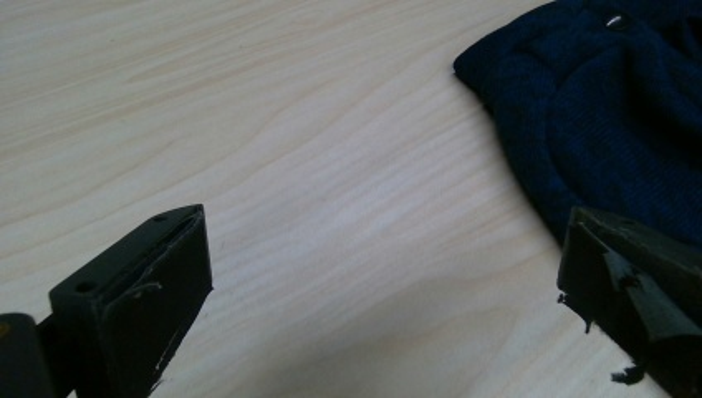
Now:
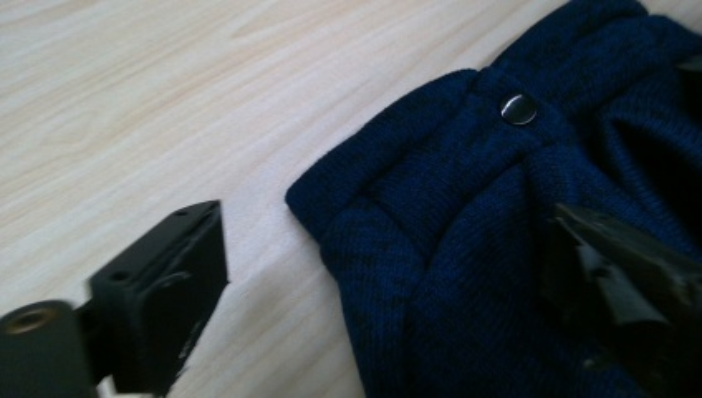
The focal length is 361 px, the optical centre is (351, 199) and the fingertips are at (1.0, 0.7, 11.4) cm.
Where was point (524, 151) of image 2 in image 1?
[620, 44]
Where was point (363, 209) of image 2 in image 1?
[518, 55]
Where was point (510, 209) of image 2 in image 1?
[612, 67]
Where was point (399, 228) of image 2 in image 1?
[543, 63]
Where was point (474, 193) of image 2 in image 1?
[590, 56]
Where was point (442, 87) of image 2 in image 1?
[567, 1]
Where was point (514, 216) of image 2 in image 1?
[613, 74]
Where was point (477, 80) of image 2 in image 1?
[590, 1]
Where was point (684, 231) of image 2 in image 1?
out of view
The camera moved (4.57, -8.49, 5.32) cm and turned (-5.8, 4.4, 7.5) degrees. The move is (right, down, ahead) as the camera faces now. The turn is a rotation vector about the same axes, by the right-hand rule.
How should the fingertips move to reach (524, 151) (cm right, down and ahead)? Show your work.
Same point in image 1: (620, 44)
Lens distortion: small
Without the rotation = (620, 44) rotated by (5.8, -4.4, -7.5) degrees = (568, -25)
Disparity in y = -25 − 151 = -176 px
Pixels from centre = -25 − 199 = -224 px
Depth = (focal length × move down − pixels from centre × move ahead) ÷ disparity = (361 × (-8.49) − (-224) × 5.32) ÷ (-176) = (-3064.89 − (-1191.68)) ÷ (-176) = -1873.21 ÷ (-176) = 10.6 cm
Right of the camera = (x − centre x) × depth ÷ focal length = (524 − 351) × 10.6 ÷ 361 = 5.1 cm
Down from the camera = (y − centre y) × depth ÷ focal length = (151 − 199) × 10.6 ÷ 361 = -1.4 cm
From the fingertips = (right, down, depth) − fingertips = (5.1, -1.4, 10.6) − (1.0, 0.7, 11.4) = (4.1, -2.1, -0.8) cm
If I closed now, would that point be between the fingertips? no
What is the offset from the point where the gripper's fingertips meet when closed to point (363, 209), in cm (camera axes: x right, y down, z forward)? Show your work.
Same point in image 1: (518, 55)
Lens distortion: small
Without the rotation = (518, 55) rotated by (5.8, -4.4, -7.5) degrees = (470, -4)
Disparity in y = -4 − 209 = -213 px
Pixels from centre = -4 − 199 = -203 px
Depth = (focal length × move down − pixels from centre × move ahead) ÷ disparity = (361 × (-8.49) − (-203) × 5.32) ÷ (-213) = (-3064.89 − (-1079.96)) ÷ (-213) = -1984.93 ÷ (-213) = 9.3 cm
Right of the camera = (x − centre x) × depth ÷ focal length = (363 − 351) × 9.3 ÷ 361 = 0.3 cm
Down from the camera = (y − centre y) × depth ÷ focal length = (209 − 199) × 9.3 ÷ 361 = 0.3 cm
From the fingertips = (right, down, depth) − fingertips = (0.3, 0.3, 9.3) − (1.0, 0.7, 11.4) = (-0.7, -0.4, -2.1) cm
If I closed now, would that point be between the fingertips? maybe
